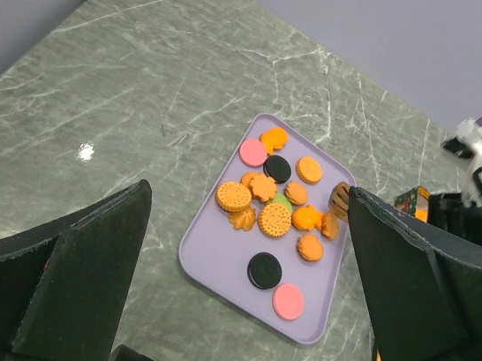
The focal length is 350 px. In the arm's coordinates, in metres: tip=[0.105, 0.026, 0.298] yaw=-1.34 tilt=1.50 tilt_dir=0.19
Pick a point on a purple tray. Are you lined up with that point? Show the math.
Purple tray: at (216, 252)
Spot straight below the gripper: (118, 305)
Error right in the picture ≈ 0.102 m
Error up in the picture ≈ 0.074 m
Picture right, in the arm's axes = (cos(yaw), sin(yaw)) = (cos(-1.34), sin(-1.34)) = (0.229, -0.973)
Picture up, in the arm's axes = (-sin(yaw), cos(yaw)) = (0.973, 0.229)
Move = error right × picture right + error up × picture up = 0.102 × (0.229, -0.973) + 0.074 × (0.973, 0.229) = (0.095, -0.082) m
Target = tip + move = (0.105, 0.026) + (0.095, -0.082) = (0.200, -0.056) m
Length of the move = √(0.095² + (-0.082)²) = 0.125 m
Lined up (within 0.02 m)? 0.125 ≥ 0.02, so no
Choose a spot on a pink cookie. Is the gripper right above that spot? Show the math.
Pink cookie: at (252, 149)
Spot straight below the gripper: (118, 305)
Error right in the picture ≈ 0.141 m
Error up in the picture ≈ 0.240 m
Picture right, in the arm's axes = (cos(yaw), sin(yaw)) = (cos(-1.34), sin(-1.34)) = (0.229, -0.973)
Picture up, in the arm's axes = (-sin(yaw), cos(yaw)) = (0.973, 0.229)
Move = error right × picture right + error up × picture up = 0.141 × (0.229, -0.973) + 0.240 × (0.973, 0.229) = (0.266, -0.082) m
Target = tip + move = (0.105, 0.026) + (0.266, -0.082) = (0.371, -0.056) m
Length of the move = √(0.266² + (-0.082)²) = 0.278 m
Lined up (within 0.02 m)? 0.278 ≥ 0.02, so no
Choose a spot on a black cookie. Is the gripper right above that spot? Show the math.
Black cookie: at (275, 167)
Spot straight below the gripper: (118, 305)
Error right in the picture ≈ 0.181 m
Error up in the picture ≈ 0.217 m
Picture right, in the arm's axes = (cos(yaw), sin(yaw)) = (cos(-1.34), sin(-1.34)) = (0.229, -0.973)
Picture up, in the arm's axes = (-sin(yaw), cos(yaw)) = (0.973, 0.229)
Move = error right × picture right + error up × picture up = 0.181 × (0.229, -0.973) + 0.217 × (0.973, 0.229) = (0.253, -0.126) m
Target = tip + move = (0.105, 0.026) + (0.253, -0.126) = (0.358, -0.100) m
Length of the move = √(0.253² + (-0.126)²) = 0.283 m
Lined up (within 0.02 m)? 0.283 ≥ 0.02, so no
